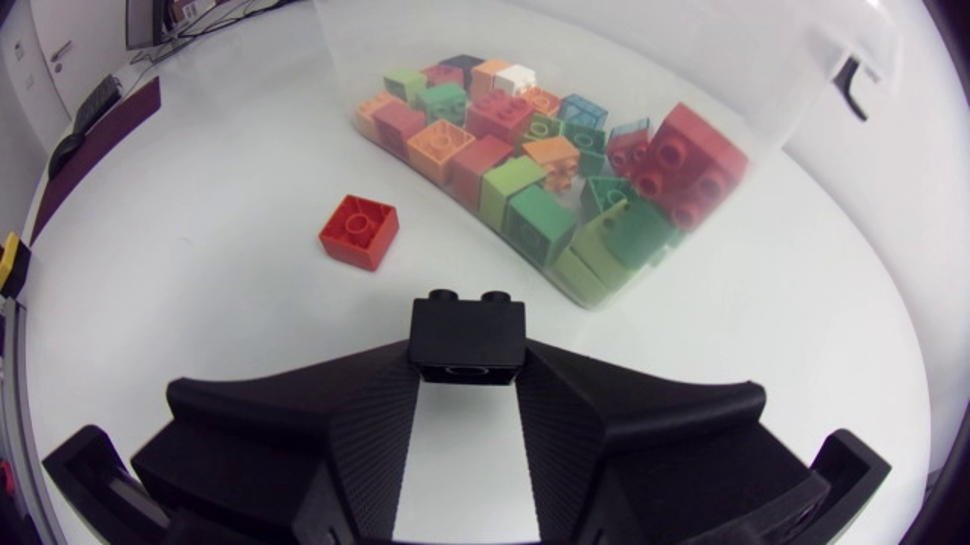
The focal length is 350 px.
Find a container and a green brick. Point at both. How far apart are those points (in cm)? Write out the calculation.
Container: pixel (587, 114), depth ≈ 9.6 cm
Green brick: pixel (540, 220), depth ≈ 15.5 cm
Gap across the image ≈ 2.8 cm
Depth gap = 15.5 - 9.6 = 5.9 cm
Straight-line distance = √(gap across the image² + depth gap²) = √(2.8² + 5.9²) = 6.5 cm
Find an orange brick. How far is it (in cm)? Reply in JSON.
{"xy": [435, 144], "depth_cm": 18.1}
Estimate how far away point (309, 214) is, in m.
0.204
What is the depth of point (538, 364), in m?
0.078
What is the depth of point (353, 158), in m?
0.233
